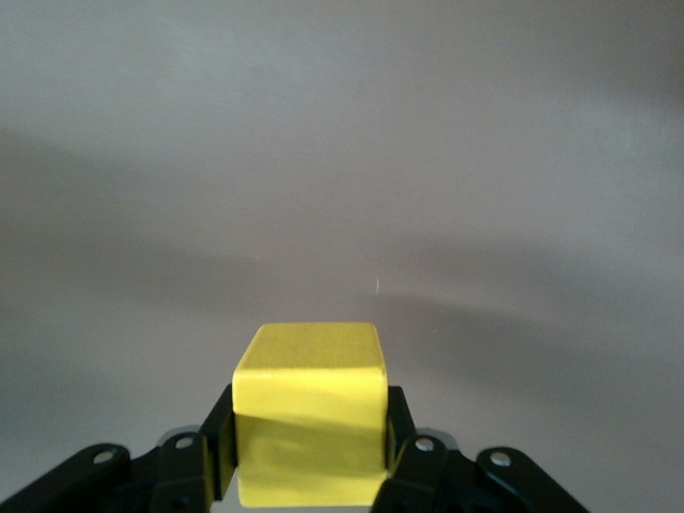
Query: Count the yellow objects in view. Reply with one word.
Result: One
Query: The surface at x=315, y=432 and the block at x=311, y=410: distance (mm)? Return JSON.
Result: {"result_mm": 8}
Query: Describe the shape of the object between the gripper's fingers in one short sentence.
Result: It is a box-like block with slightly rounded edges.
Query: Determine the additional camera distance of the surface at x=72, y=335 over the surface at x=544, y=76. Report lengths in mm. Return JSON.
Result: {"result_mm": 90}
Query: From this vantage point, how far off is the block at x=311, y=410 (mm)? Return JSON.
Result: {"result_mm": 141}
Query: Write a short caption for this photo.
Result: Gripper holding a yellow block
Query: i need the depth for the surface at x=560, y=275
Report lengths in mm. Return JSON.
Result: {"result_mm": 321}
